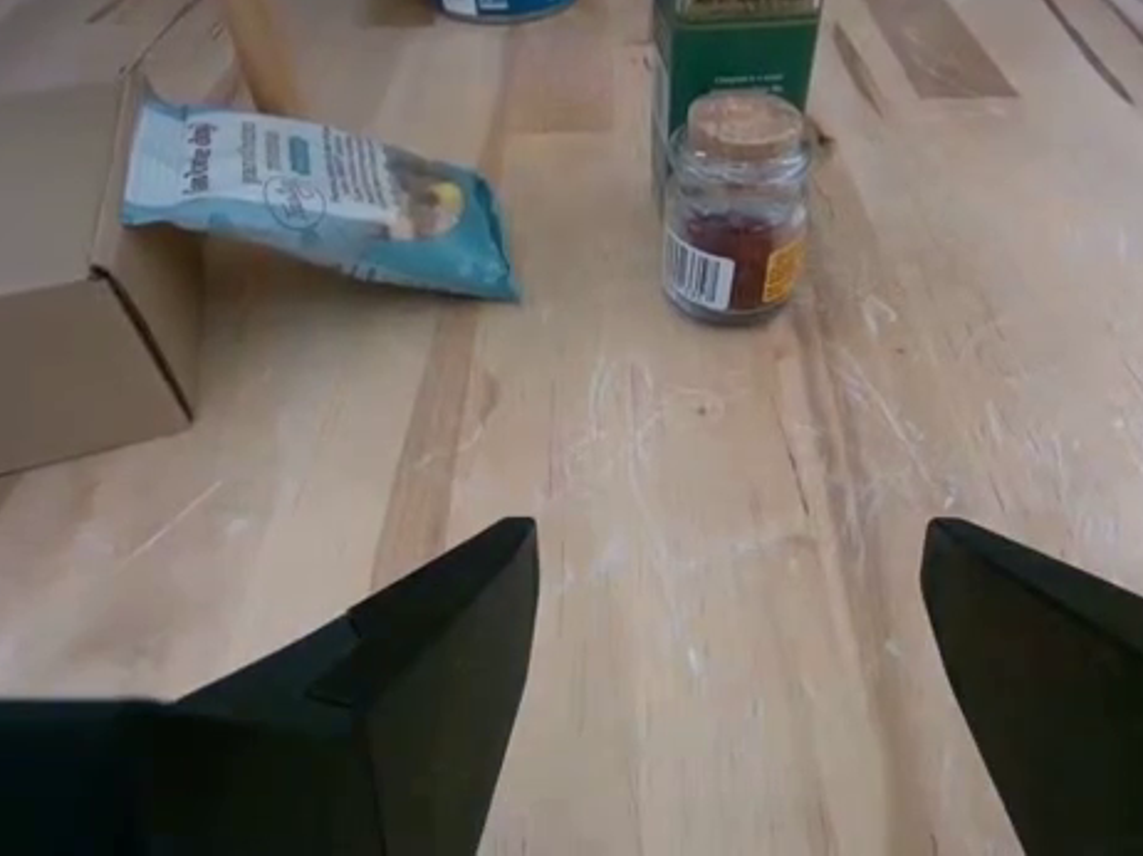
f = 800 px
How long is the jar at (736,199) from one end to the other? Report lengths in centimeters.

around 6.3 centimetres

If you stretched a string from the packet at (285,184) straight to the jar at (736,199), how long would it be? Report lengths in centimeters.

around 12.1 centimetres

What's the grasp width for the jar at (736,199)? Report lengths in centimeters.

around 3.9 centimetres

